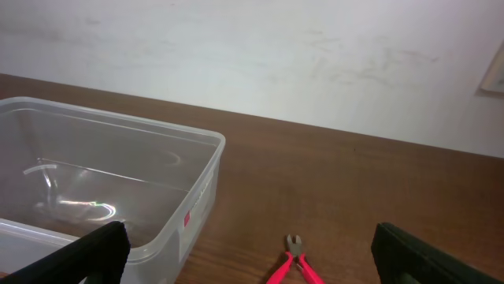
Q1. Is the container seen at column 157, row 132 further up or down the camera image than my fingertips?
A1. The container seen at column 157, row 132 is further up in the camera image.

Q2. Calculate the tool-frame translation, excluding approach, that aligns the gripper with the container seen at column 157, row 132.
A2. Move the gripper 12.0 centimeters left and 5.5 centimeters down.

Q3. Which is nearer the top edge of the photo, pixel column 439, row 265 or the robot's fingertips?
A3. The robot's fingertips are nearer the top of the photo than pixel column 439, row 265.

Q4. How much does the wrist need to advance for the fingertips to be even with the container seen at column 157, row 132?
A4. The container seen at column 157, row 132 is 23.2 centimeters ahead.

